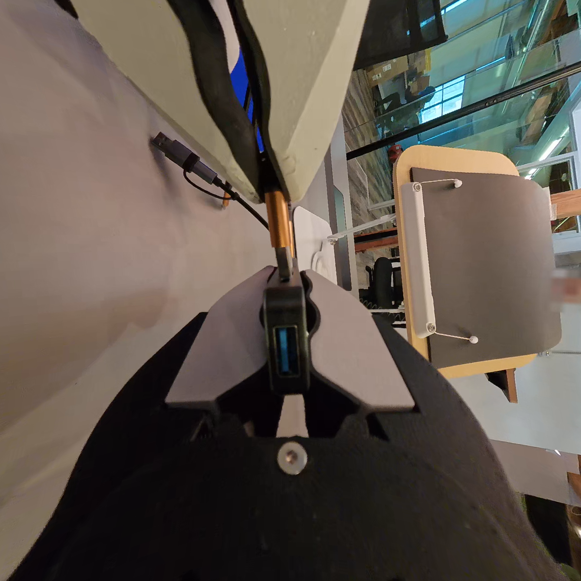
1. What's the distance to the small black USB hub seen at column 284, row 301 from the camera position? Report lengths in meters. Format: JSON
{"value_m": 0.062}
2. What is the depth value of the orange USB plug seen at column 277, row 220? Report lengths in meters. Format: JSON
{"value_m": 0.079}
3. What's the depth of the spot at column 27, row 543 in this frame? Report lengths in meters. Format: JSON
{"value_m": 0.122}
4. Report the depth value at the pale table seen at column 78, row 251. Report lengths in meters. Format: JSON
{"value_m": 0.152}
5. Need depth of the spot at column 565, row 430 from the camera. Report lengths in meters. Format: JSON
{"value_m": 3.347}
